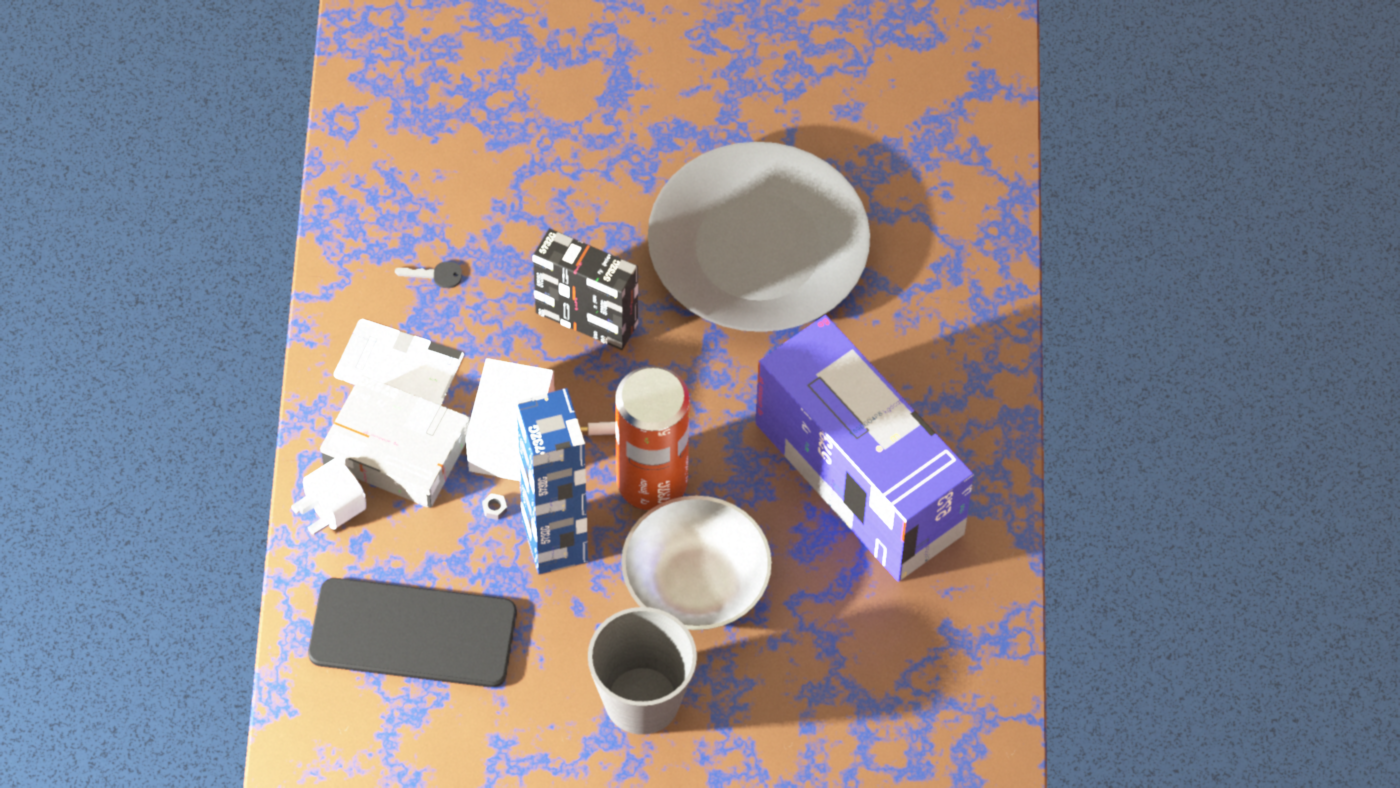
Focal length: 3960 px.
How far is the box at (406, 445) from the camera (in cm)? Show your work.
Real size ≈ 9.4 cm
Endpoints: (338, 418), (453, 464)
Apparent size = sqrt((453 - 338)^2 + (464 - 418)^2) = 124 px
Depth = focal length * real size / apparent size = 3960 * 9.4 / 124 = 300.2 cm
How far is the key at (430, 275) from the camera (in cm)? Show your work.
Real size ≈ 4.9 cm
Endpoints: (397, 275), (461, 275)
Apparent size = 461 - 397 = 64 px
Depth = focal length * real size / apparent size = 3960 * 4.9 / 64 = 303.2 cm
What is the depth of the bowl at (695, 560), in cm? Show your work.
Real size ≈ 10.7 cm
Endpoints: (631, 529), (762, 592)
Apparent size = sqrt((762 - 631)^2 + (592 - 529)^2) = 145 px
Depth = focal length * real size / apparent size = 3960 * 10.7 / 145 = 292.2 cm
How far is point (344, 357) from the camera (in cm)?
301.6
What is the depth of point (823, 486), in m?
2.946
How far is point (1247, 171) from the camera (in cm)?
409.1
